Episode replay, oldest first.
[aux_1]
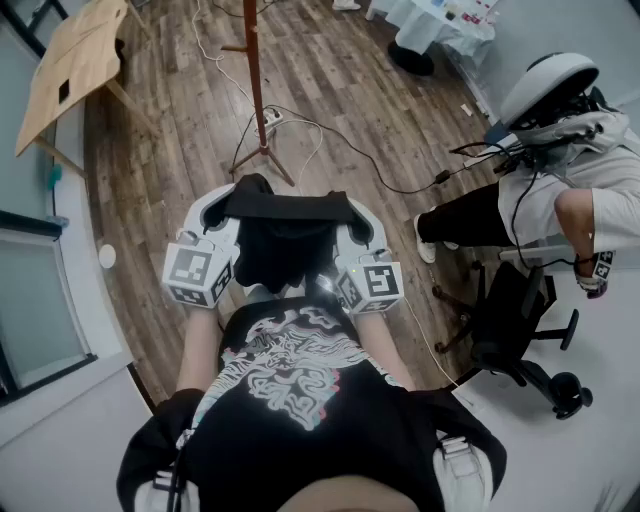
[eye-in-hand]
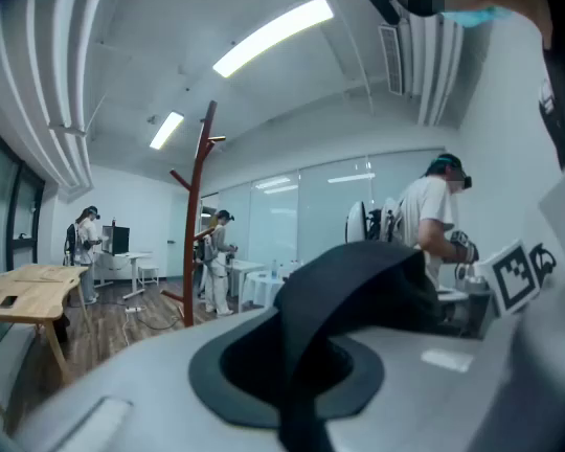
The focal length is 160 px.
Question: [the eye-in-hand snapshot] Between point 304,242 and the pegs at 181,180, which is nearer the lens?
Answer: Should be the pegs at 181,180.

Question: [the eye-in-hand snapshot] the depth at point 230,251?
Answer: Close to 7.7 feet.

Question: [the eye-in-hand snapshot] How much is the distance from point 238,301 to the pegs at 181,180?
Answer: Looks like 9.5 feet.

